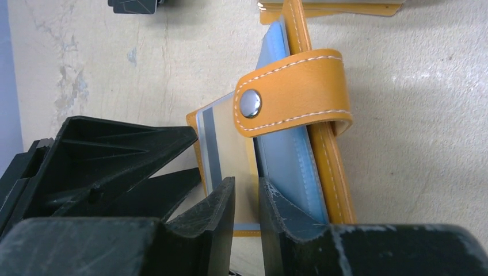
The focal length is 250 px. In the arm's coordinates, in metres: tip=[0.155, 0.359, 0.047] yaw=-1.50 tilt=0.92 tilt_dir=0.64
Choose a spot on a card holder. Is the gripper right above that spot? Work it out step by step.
Card holder: pixel (297, 84)
Going straight down, the gripper lands at: (245, 185)
Gap right in the image ≈ 0.048 m
Gap up in the image ≈ 0.051 m
Image right, in the arm's axes = (cos(yaw), sin(yaw)) = (cos(-1.50), sin(-1.50)) = (0.071, -0.997)
Image up, in the arm's axes = (-sin(yaw), cos(yaw)) = (0.997, 0.071)
Move = gap right * image right + gap up * image up = 0.048 * (0.071, -0.997) + 0.051 * (0.997, 0.071) = (0.054, -0.044) m
Target = tip + move = (0.155, 0.359) + (0.054, -0.044) = (0.209, 0.315) m
Distance to move = sqrt(0.054^2 + (-0.044)^2) = 0.070 m
Lined up (within 0.02 m)? 0.070 >= 0.02, so no
